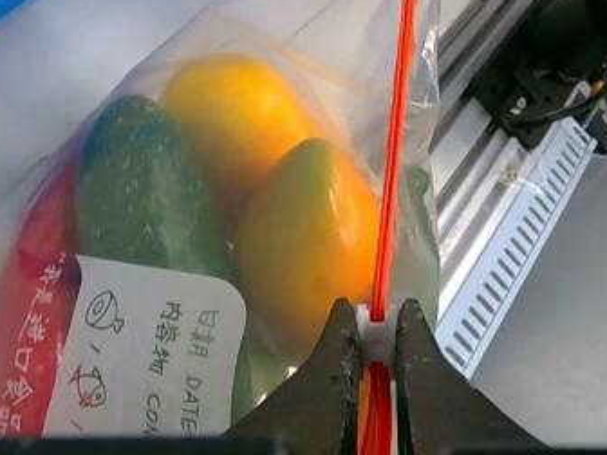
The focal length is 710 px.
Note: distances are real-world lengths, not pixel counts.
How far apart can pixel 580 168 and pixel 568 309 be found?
0.393 ft

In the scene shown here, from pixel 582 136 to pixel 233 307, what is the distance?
18.07 inches

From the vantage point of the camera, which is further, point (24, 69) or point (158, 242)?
point (24, 69)

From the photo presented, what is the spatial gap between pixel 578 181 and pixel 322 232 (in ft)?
1.340

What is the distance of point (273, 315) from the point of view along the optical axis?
0.184 meters

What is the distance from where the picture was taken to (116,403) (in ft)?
0.565

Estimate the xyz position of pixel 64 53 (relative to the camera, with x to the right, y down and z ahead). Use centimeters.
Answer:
(-11.9, -8.7, 37.0)

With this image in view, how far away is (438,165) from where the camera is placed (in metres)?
0.470

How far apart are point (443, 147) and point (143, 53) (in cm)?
20.3

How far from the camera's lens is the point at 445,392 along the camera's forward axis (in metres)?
0.093

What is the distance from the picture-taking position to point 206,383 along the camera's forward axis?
16.6 cm

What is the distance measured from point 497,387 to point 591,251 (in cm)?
15.0

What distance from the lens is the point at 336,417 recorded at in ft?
0.283

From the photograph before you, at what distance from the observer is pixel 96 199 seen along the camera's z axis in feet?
0.650

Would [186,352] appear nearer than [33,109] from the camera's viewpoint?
Yes

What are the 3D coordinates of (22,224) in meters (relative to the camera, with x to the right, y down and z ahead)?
(-0.079, -0.001, 0.211)

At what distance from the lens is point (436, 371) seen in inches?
4.02

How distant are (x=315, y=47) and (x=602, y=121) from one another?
0.416m

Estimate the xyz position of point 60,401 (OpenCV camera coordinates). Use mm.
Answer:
(-59, 43, 180)

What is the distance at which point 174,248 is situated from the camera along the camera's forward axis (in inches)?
7.35
